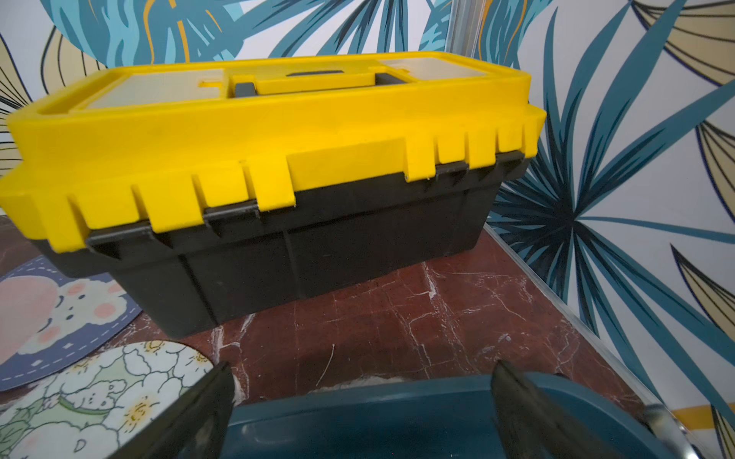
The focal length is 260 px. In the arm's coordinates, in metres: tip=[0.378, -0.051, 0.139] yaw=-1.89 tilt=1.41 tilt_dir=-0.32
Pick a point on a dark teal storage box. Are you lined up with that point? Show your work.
Dark teal storage box: pixel (358, 421)
Where the gripper would land, going straight down: below the image
Gap right in the image ≈ -0.002 m
Gap up in the image ≈ 0.008 m
Image right, in the arm's axes = (cos(yaw), sin(yaw)) = (cos(-1.89), sin(-1.89)) = (-0.314, -0.949)
Image up, in the arm's axes = (-sin(yaw), cos(yaw)) = (0.949, -0.314)
Move = gap right × image right + gap up × image up = -0.002 × (-0.314, -0.949) + 0.008 × (0.949, -0.314) = (0.008, -0.001) m
Target = tip + move = (0.378, -0.051) + (0.008, -0.001) = (0.386, -0.052) m
Distance to move = √(0.008² + (-0.001)²) = 0.008 m
Lined up (within 0.02 m)? 0.008 < 0.02, so yes
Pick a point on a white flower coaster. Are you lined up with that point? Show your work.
White flower coaster: pixel (111, 389)
Where the gripper would land, going straight down: below the image
Gap right in the image ≈ -0.194 m
Gap up in the image ≈ 0.044 m
Image right, in the arm's axes = (cos(yaw), sin(yaw)) = (cos(-1.89), sin(-1.89)) = (-0.314, -0.949)
Image up, in the arm's axes = (-sin(yaw), cos(yaw)) = (0.949, -0.314)
Move = gap right × image right + gap up × image up = -0.194 × (-0.314, -0.949) + 0.044 × (0.949, -0.314) = (0.103, 0.170) m
Target = tip + move = (0.378, -0.051) + (0.103, 0.170) = (0.481, 0.119) m
Distance to move = √(0.103² + 0.170²) = 0.199 m
Lined up (within 0.02 m)? 0.199 ≥ 0.02, so no
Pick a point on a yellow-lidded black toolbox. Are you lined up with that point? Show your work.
Yellow-lidded black toolbox: pixel (278, 159)
Where the gripper would land, going straight down: below the image
Gap right in the image ≈ -0.051 m
Gap up in the image ≈ 0.100 m
Image right, in the arm's axes = (cos(yaw), sin(yaw)) = (cos(-1.89), sin(-1.89)) = (-0.314, -0.949)
Image up, in the arm's axes = (-sin(yaw), cos(yaw)) = (0.949, -0.314)
Move = gap right × image right + gap up × image up = -0.051 × (-0.314, -0.949) + 0.100 × (0.949, -0.314) = (0.111, 0.017) m
Target = tip + move = (0.378, -0.051) + (0.111, 0.017) = (0.489, -0.034) m
Distance to move = √(0.111² + 0.017²) = 0.112 m
Lined up (within 0.02 m)? 0.112 ≥ 0.02, so no
